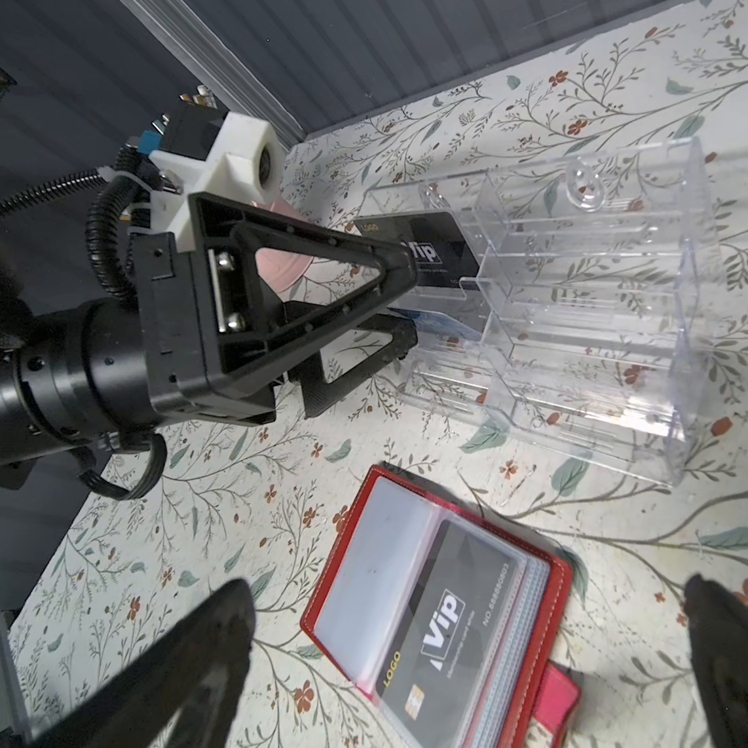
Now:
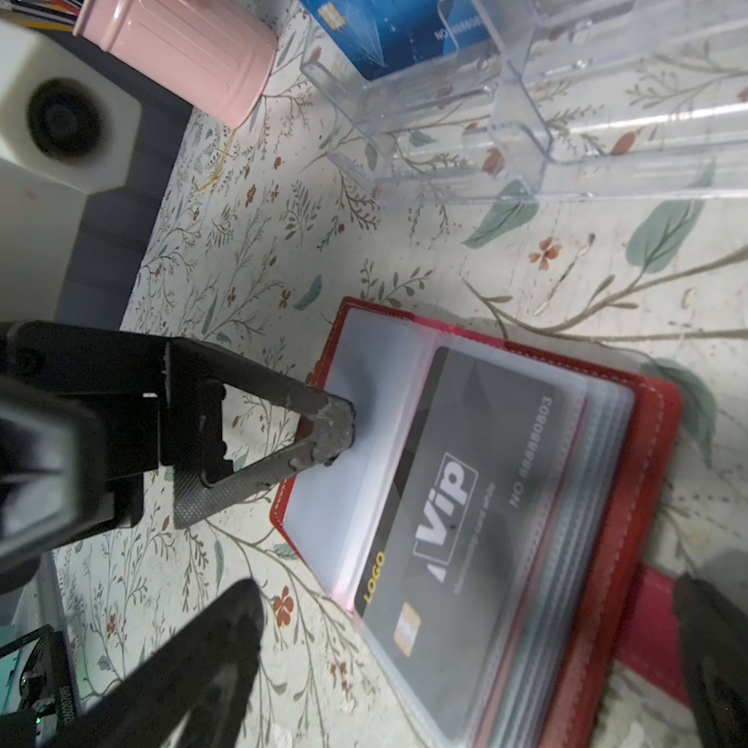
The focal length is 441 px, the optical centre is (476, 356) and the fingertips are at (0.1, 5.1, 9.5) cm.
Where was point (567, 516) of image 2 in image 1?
[513, 632]
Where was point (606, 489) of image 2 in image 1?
[533, 618]
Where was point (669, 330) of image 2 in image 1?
[569, 530]
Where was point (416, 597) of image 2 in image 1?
[422, 680]
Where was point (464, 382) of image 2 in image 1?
[459, 545]
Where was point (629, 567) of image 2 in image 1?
[543, 662]
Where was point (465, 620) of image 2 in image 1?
[453, 693]
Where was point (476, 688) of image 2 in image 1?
[458, 734]
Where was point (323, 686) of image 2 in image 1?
out of view
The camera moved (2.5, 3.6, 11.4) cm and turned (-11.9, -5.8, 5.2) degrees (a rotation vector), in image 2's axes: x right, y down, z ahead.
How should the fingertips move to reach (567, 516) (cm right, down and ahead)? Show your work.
In image 1: (513, 632)
Lens distortion: small
Corrected for the turn = (513, 632) rotated by (11.9, 5.8, -5.2) degrees = (572, 515)
Disparity in x = 572 - 567 = 5 px, too small to triangulate
Depth by eye: about 10.3 cm
Right of the camera: about 2.1 cm
Down from the camera: about 3.5 cm
Offset = (right, down, depth) - fingertips = (2.1, 3.5, 10.3) - (0.1, 5.1, 9.5) = (2.0, -1.6, 0.8) cm
Between the fingers? maybe
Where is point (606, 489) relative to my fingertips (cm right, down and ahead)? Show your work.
In image 1: (533, 618)
Lens distortion: small, but non-square pixels can throw off triangulation
Depth by eye: about 10.3 cm
Right of the camera: about 3.0 cm
Down from the camera: about 2.9 cm
Offset = (right, down, depth) - fingertips = (3.0, 2.9, 10.3) - (0.1, 5.1, 9.5) = (2.9, -2.2, 0.8) cm
Between the fingers? no
